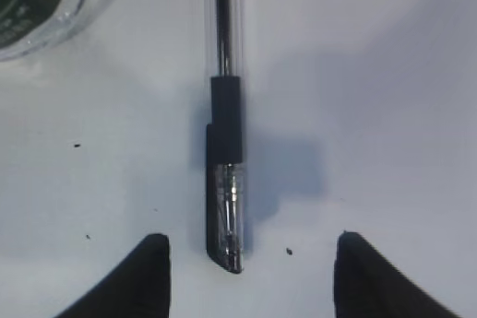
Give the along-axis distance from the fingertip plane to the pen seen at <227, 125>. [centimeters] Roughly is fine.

Around 4 cm.

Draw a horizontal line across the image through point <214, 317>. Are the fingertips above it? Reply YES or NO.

YES.

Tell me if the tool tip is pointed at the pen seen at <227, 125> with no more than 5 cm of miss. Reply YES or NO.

YES.

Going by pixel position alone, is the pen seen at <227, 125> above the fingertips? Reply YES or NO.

YES.

